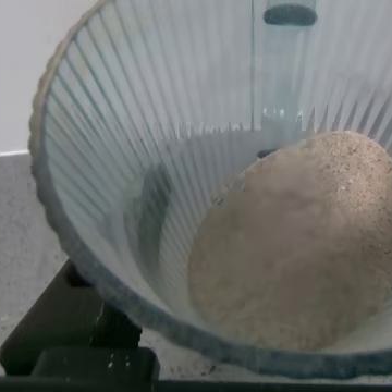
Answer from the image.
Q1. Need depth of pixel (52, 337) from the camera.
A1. 72 mm, roughly.

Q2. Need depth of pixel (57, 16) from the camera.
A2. 295 mm, roughly.

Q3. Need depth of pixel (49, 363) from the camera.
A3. 65 mm, roughly.

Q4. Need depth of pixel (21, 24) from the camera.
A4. 303 mm, roughly.

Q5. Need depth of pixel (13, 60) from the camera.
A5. 332 mm, roughly.

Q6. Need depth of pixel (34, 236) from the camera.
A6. 370 mm, roughly.

